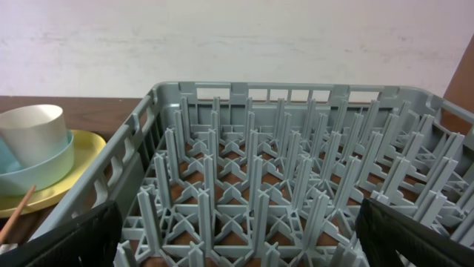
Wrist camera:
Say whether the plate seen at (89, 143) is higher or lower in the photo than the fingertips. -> Higher.
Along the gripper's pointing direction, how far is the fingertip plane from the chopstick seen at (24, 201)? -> 0.14 metres.
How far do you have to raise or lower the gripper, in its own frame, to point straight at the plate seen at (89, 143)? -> Down by 0.12 metres.
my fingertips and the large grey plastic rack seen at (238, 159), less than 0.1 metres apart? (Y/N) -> N.
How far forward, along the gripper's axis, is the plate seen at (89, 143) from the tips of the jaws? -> 0.30 metres.
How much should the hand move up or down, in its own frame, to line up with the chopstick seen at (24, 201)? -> Down by 0.12 metres.
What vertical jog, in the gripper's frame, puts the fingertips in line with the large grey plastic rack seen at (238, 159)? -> Down by 0.12 metres.
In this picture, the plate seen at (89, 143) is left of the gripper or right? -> Left.
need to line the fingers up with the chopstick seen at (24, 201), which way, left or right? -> Left.
